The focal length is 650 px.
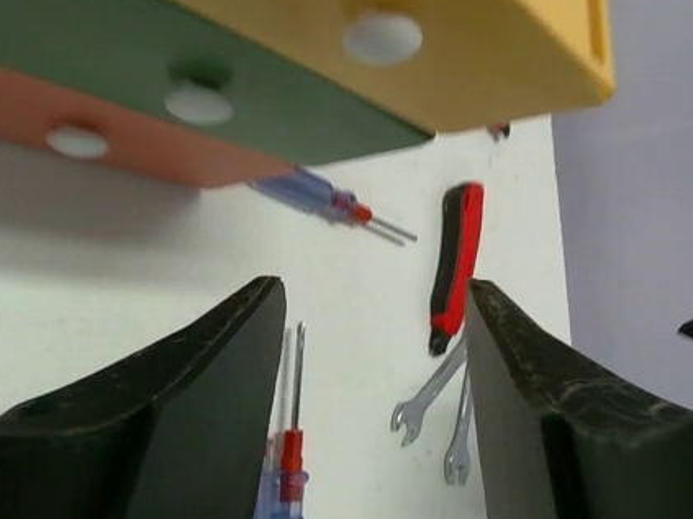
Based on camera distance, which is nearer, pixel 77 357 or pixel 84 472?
pixel 84 472

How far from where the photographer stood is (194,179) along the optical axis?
0.332 meters

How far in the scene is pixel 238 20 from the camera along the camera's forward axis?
179mm

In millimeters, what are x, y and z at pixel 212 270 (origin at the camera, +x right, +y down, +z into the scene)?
(-72, 6, 355)

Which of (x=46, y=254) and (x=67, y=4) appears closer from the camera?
(x=67, y=4)

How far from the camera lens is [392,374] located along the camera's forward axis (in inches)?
18.61

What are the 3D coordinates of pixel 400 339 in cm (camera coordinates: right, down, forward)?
(4.1, 6.0, 48.5)

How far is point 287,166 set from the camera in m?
0.297

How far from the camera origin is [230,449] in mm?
109

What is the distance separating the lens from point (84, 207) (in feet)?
0.987

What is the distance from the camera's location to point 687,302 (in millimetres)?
746

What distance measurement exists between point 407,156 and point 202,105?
1.060 ft

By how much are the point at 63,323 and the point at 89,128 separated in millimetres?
86

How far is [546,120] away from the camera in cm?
78.4

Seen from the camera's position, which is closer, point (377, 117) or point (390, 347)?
point (377, 117)

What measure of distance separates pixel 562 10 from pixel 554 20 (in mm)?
10

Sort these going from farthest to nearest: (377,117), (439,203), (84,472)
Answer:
(439,203) > (377,117) > (84,472)

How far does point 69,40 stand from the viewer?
7.72 inches

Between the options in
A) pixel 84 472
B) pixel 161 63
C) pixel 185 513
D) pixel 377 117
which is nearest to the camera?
pixel 84 472

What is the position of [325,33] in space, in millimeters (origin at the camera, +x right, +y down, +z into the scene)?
(-6, -65, 182)

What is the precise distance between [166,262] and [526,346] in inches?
10.29

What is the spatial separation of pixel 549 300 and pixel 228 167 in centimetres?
51.5

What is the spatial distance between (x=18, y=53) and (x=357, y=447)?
31.7 centimetres
